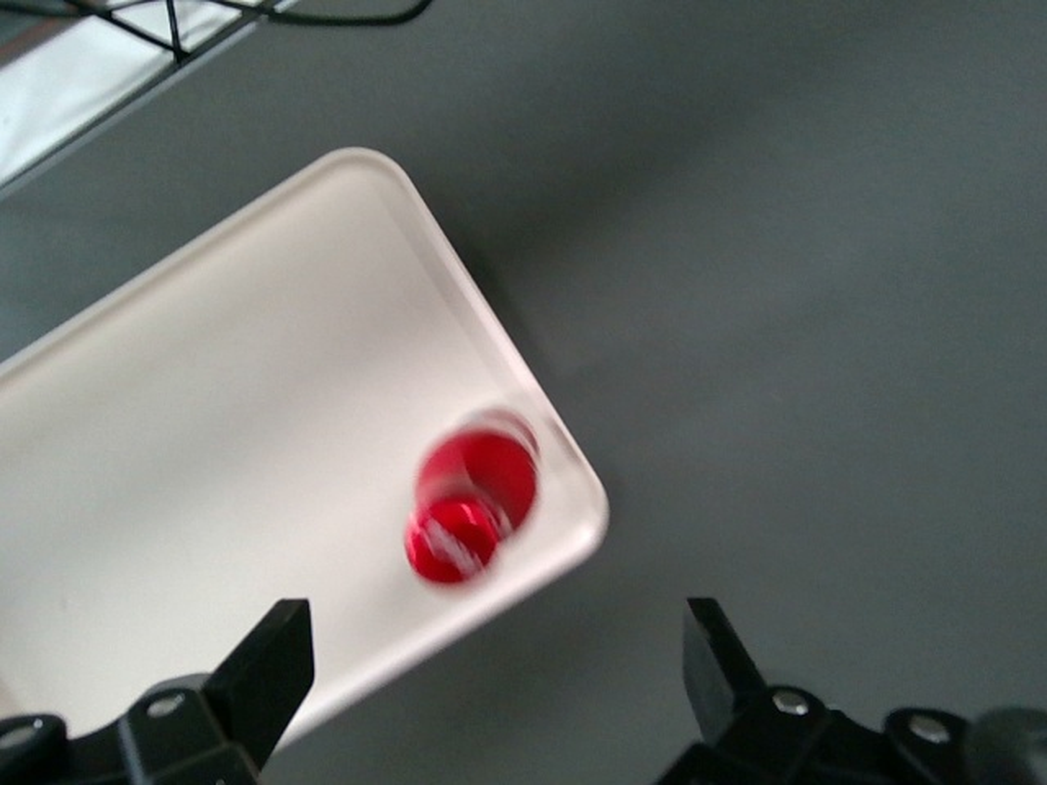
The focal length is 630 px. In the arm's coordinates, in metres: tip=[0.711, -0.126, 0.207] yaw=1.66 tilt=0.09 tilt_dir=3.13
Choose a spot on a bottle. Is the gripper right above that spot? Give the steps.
Bottle: pixel (478, 478)
Spot straight below the gripper: (501, 547)
Offset right in the picture ≈ -0.008 m
Offset up in the picture ≈ 0.022 m
Picture right, in the arm's axes = (cos(yaw), sin(yaw)) = (cos(1.66), sin(1.66)) = (-0.089, 0.996)
Picture up, in the arm's axes = (-sin(yaw), cos(yaw)) = (-0.996, -0.089)
Move = offset right * picture right + offset up * picture up = -0.008 * (-0.089, 0.996) + 0.022 * (-0.996, -0.089) = (-0.021, -0.010) m
Target = tip + move = (0.711, -0.126) + (-0.021, -0.010) = (0.690, -0.136) m
Distance to move = sqrt((-0.021)^2 + (-0.010)^2) = 0.023 m
Lined up (within 0.02 m)? 0.023 >= 0.02, so no
